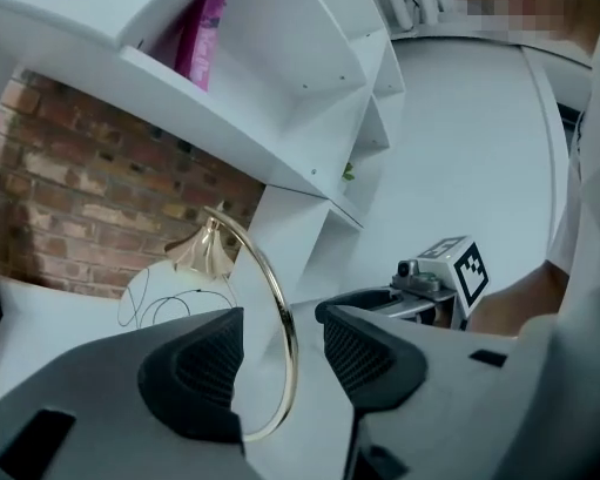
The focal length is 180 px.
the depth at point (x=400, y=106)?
approximately 56.2 cm
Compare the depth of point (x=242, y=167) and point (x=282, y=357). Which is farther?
point (x=282, y=357)
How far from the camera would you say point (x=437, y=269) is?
approximately 17.2 cm
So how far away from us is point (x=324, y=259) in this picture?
approximately 65.9 cm
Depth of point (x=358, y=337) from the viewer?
approximately 7.1 cm
